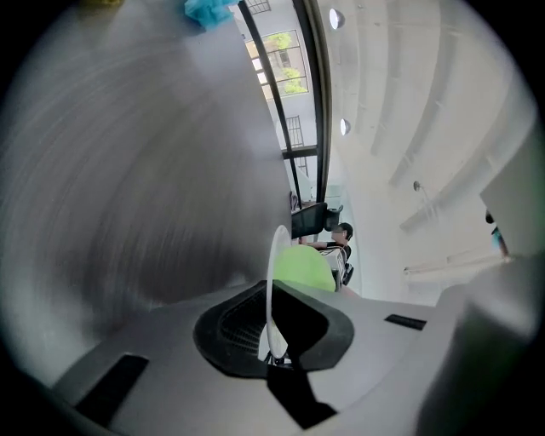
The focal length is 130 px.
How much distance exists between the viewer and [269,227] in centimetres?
34.0

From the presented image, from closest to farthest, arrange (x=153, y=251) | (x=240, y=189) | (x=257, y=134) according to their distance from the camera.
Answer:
1. (x=153, y=251)
2. (x=240, y=189)
3. (x=257, y=134)

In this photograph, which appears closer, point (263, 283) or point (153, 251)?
point (153, 251)

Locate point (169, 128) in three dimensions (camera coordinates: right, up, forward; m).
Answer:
(-0.086, 0.078, 0.080)

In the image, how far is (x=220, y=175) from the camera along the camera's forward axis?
15.4 cm

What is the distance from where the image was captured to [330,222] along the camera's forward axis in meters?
1.009

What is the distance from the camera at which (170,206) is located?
86 mm

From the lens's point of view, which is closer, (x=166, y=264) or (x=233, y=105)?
(x=166, y=264)

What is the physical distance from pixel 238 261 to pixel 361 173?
4430 mm

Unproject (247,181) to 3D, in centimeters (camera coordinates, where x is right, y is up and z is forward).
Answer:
(-4.2, 6.8, 22.8)

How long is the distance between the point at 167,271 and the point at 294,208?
774 millimetres

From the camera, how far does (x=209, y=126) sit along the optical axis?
130mm

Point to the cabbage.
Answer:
(304, 266)

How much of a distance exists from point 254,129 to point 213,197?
9.26 inches

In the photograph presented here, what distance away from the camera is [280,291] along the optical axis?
0.091m

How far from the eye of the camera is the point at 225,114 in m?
0.159

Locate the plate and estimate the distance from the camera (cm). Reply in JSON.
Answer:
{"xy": [271, 289], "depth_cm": 9.8}

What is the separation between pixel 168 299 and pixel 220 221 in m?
0.098

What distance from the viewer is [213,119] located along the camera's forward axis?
134 millimetres
